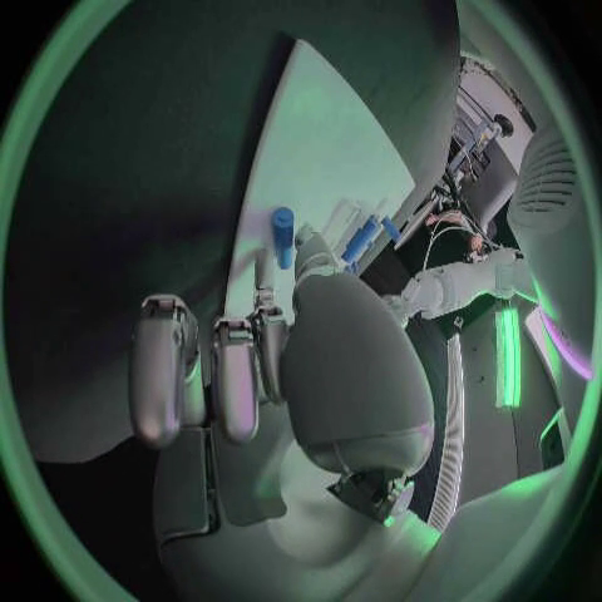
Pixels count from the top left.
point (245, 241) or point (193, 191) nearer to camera point (193, 191)
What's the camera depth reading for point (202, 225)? roughly 3.3 inches
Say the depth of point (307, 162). roughly 3.8 inches
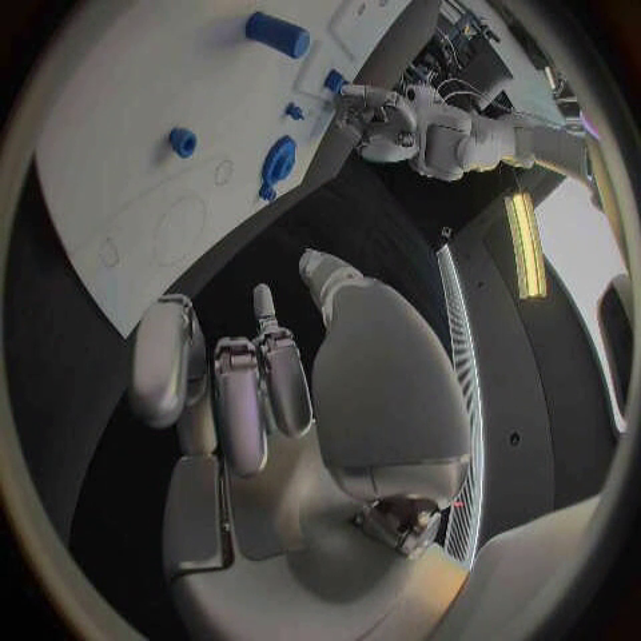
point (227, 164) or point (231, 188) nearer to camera point (227, 164)
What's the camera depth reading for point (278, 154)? roughly 7.3 inches
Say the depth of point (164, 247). roughly 4.9 inches
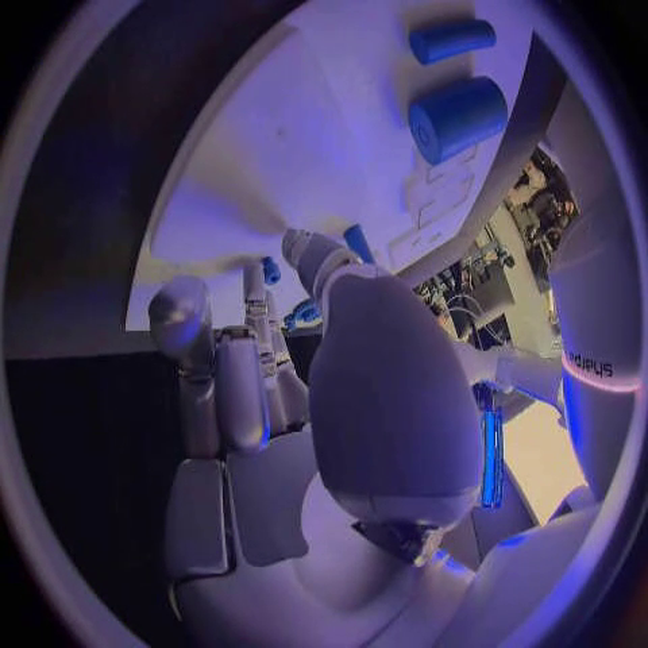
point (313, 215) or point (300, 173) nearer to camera point (300, 173)
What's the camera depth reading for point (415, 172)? roughly 4.7 inches
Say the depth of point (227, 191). roughly 3.0 inches
